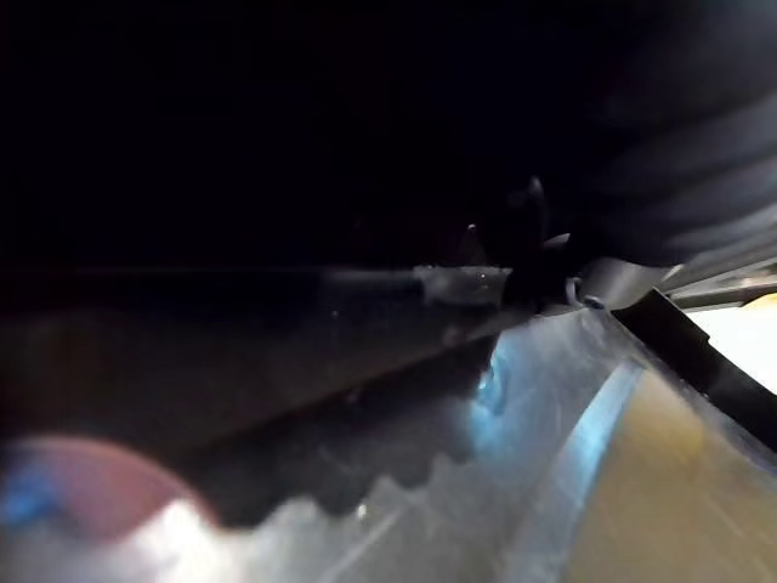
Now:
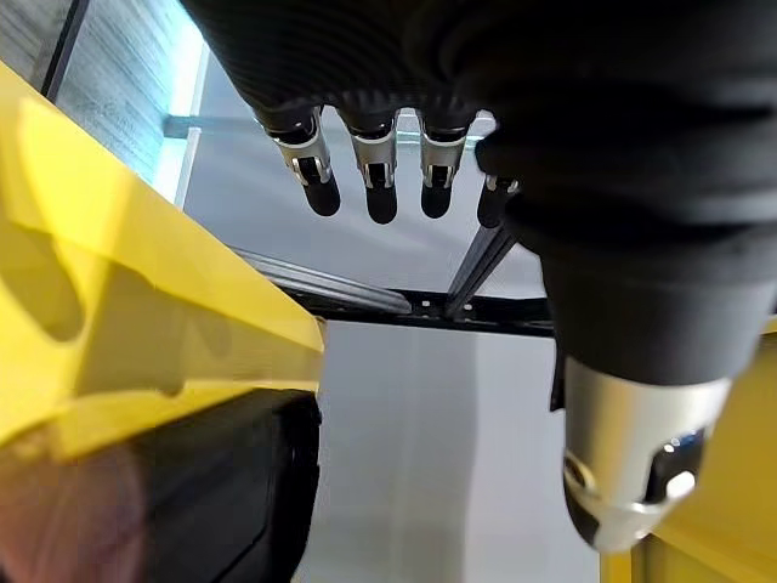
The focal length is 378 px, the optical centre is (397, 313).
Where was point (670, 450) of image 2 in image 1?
moved
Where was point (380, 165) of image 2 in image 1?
moved
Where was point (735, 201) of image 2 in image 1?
moved
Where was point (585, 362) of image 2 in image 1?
on the gripper
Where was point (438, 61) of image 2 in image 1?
on the gripper
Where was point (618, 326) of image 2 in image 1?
on the gripper
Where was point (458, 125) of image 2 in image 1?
moved
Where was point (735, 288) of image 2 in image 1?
moved
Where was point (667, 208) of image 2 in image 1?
on the gripper
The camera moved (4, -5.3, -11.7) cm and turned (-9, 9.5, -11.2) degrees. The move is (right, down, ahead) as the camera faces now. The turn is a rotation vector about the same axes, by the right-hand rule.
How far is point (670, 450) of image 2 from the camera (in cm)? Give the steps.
Same point in image 1: it moved, so can't triangulate
Depth ≈ 6.5 cm
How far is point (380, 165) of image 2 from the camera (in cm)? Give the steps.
Same point in image 1: it moved, so can't triangulate
Depth ≈ 17.9 cm
